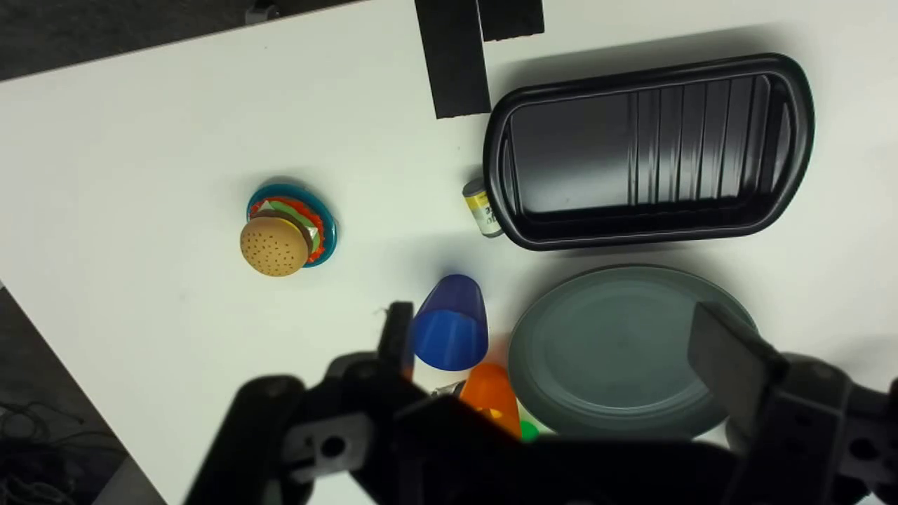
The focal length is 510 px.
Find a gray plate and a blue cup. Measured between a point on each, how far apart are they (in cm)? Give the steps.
Gray plate: at (606, 383), depth ~ 59.3 cm
Blue cup: at (450, 334), depth ~ 54.5 cm
Offset in the image plane ~ 19.1 cm
Depth offset = 59.3 - 54.5 = 4.8 cm
Straight-line distance = sqrt(offset in the image plane**2 + depth offset**2) = sqrt(19.1**2 + 4.8**2) = 19.7 cm
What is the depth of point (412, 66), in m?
0.451
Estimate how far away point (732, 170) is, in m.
0.456
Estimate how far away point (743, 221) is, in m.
0.455
